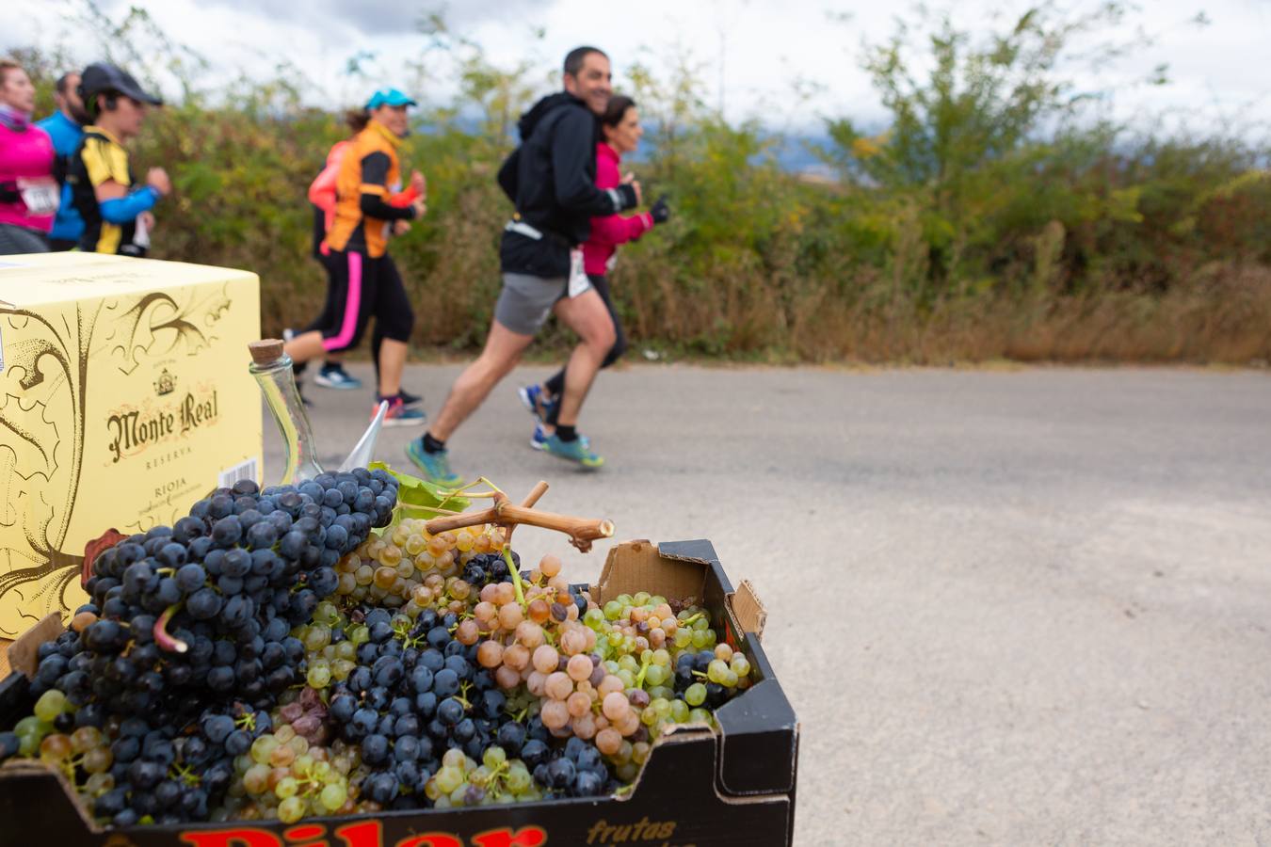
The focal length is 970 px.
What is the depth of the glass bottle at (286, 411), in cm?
159.0
